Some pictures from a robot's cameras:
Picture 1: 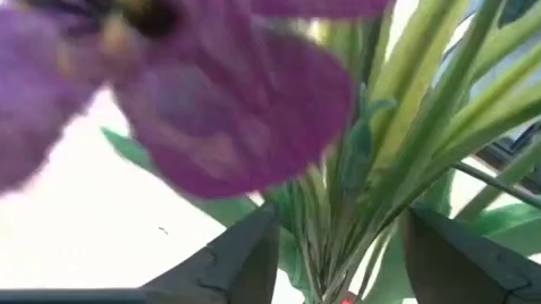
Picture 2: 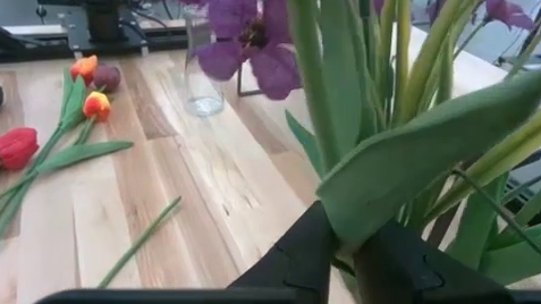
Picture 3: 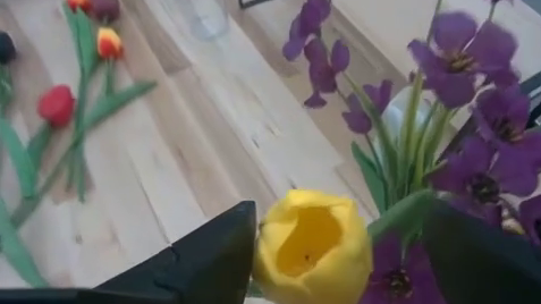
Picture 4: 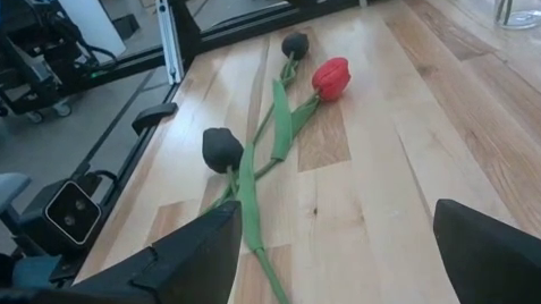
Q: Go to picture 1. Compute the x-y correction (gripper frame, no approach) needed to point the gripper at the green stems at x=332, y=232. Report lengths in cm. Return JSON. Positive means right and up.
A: {"right_cm": -0.2, "up_cm": -0.4}
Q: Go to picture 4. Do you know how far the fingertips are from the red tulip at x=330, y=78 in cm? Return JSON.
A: {"value_cm": 28.2}
